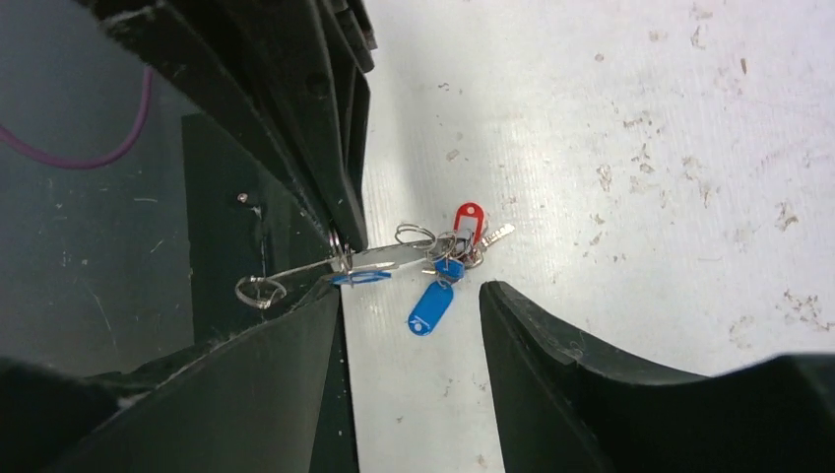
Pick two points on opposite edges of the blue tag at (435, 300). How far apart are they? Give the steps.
Actual size ≈ 4.7 cm
Endpoints: (415, 332), (447, 283)
Size in pixels = √((447 - 415)² + (332 - 283)²) = 59 px
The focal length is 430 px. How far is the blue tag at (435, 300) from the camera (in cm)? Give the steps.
Distance = focal length × actual size / size in pixels = 430 × 4.7 / 59 = 34.3 cm
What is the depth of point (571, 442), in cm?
6.6
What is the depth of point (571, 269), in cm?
33.7
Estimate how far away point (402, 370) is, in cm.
34.7
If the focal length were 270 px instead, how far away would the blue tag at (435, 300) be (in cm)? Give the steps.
Distance = focal length × actual size / size in pixels = 270 × 4.7 / 59 = 21.5 cm
